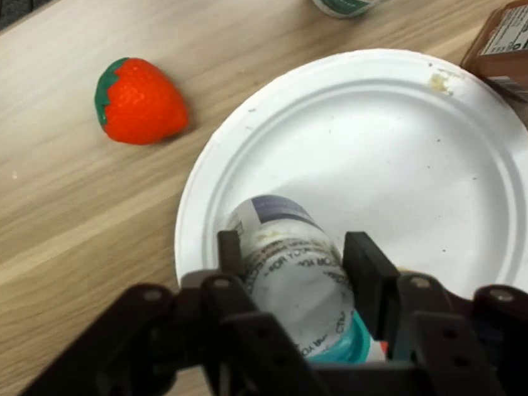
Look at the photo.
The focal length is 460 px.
The depth at the white plate at <403, 170> is 0.276 m.
The depth at the red strawberry at <146, 104> is 0.230 m.
Measured across, the red strawberry at <146, 104> comes to 0.044 m.
